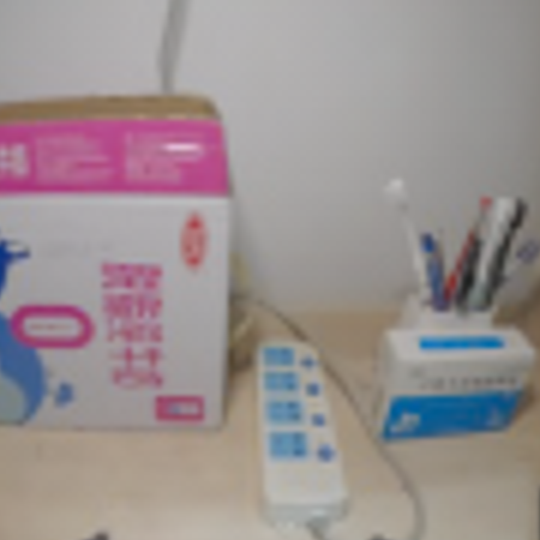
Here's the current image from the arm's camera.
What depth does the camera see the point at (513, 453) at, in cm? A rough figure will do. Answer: Approximately 46 cm.
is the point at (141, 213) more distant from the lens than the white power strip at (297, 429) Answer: No.
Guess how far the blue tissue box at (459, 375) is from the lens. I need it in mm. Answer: Approximately 440 mm.
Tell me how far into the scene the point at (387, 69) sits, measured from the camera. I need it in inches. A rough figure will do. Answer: Approximately 20 in.
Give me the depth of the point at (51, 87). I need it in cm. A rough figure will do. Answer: Approximately 48 cm.
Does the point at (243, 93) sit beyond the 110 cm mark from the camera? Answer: No.
